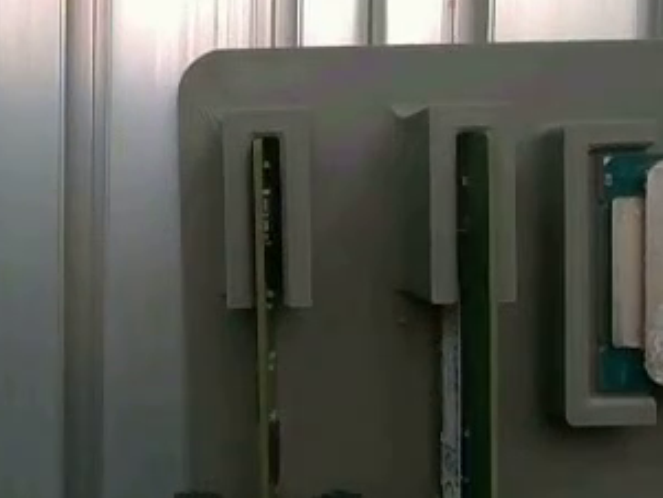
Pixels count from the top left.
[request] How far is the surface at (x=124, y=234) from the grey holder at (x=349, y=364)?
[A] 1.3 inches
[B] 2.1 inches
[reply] [B] 2.1 inches
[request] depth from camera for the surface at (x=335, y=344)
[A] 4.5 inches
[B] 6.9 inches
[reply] [B] 6.9 inches
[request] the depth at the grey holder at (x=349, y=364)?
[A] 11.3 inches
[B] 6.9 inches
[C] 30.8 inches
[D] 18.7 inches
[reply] [B] 6.9 inches
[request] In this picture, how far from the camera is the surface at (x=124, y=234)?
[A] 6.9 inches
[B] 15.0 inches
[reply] [A] 6.9 inches
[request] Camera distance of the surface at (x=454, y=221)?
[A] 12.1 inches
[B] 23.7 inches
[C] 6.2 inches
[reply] [C] 6.2 inches
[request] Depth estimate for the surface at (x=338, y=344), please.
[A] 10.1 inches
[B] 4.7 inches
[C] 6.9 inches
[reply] [C] 6.9 inches
